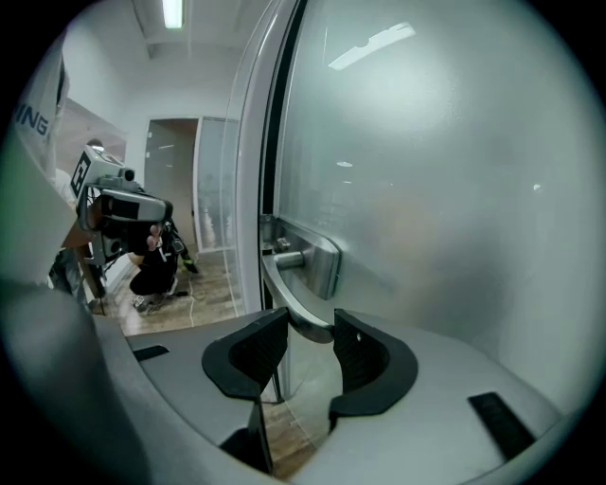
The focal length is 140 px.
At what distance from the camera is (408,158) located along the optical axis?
0.082m

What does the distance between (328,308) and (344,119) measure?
220 millimetres

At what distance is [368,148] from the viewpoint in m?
0.107

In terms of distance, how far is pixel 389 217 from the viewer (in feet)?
0.332

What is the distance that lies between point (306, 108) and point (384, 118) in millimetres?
139

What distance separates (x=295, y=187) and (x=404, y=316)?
8.10 inches

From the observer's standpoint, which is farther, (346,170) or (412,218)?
(346,170)

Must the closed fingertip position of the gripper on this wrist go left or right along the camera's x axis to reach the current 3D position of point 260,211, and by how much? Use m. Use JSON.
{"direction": "left", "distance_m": 0.076}

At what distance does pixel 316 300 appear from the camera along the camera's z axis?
19.2cm

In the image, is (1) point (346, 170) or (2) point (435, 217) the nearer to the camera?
(2) point (435, 217)

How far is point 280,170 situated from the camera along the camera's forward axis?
24.0cm

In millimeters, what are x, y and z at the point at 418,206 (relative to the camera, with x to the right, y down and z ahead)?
(78, -23, 82)

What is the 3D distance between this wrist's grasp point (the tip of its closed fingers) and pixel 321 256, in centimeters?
6.4

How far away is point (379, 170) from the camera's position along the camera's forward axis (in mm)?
103

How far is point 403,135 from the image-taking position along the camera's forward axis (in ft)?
0.262

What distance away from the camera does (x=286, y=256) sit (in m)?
0.157

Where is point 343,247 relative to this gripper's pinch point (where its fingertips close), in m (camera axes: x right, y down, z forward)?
(0.046, -0.045, 0.038)

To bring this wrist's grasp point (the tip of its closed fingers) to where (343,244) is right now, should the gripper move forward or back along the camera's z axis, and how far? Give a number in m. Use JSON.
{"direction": "forward", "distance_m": 0.037}

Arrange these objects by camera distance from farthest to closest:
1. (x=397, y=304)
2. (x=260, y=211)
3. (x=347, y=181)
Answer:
(x=260, y=211), (x=347, y=181), (x=397, y=304)

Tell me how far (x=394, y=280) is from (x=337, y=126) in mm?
162

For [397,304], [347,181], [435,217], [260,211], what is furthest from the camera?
[260,211]

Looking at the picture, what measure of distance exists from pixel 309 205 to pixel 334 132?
93 mm

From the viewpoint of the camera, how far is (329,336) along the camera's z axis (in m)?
0.095

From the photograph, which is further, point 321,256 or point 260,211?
point 260,211

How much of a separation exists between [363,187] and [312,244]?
0.081m

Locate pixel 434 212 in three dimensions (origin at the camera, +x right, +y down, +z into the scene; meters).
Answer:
(0.084, -0.018, 0.074)

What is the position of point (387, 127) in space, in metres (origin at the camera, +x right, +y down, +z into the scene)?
(0.067, -0.091, 0.088)
